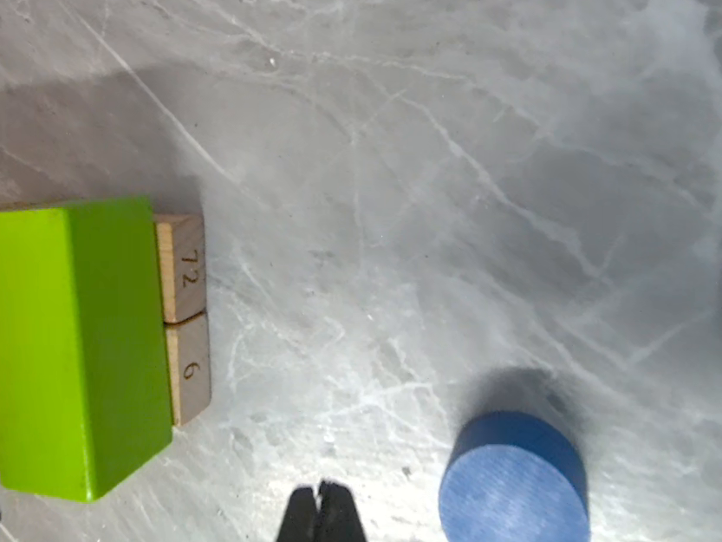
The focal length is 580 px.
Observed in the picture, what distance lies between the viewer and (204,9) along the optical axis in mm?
146

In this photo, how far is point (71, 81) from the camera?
0.542 ft

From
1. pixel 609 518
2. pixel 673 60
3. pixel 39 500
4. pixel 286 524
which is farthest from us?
pixel 39 500

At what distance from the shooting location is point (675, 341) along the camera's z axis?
0.13m

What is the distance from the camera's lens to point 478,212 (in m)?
0.14

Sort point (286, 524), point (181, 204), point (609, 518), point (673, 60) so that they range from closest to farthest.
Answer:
1. point (286, 524)
2. point (673, 60)
3. point (609, 518)
4. point (181, 204)

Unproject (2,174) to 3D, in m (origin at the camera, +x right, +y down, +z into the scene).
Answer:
(-0.118, -0.030, 0.181)

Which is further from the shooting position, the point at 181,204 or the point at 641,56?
the point at 181,204

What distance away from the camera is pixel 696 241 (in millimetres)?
122

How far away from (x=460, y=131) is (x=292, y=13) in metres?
0.05

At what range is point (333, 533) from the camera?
0.280ft

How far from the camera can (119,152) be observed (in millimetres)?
164

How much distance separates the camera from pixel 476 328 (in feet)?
0.46

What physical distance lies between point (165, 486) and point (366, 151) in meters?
0.11

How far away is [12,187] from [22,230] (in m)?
0.07

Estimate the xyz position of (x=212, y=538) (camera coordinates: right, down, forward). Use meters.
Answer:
(-0.044, 0.071, 0.178)

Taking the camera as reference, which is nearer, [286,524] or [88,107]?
[286,524]

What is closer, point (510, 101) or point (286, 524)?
point (286, 524)

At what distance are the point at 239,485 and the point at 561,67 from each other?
13.2 cm

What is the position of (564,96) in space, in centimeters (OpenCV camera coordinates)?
(4.3, -3.5, 12.4)

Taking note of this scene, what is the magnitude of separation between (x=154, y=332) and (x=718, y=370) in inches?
4.94

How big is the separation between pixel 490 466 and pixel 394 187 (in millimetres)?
60

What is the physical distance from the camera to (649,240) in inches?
4.92
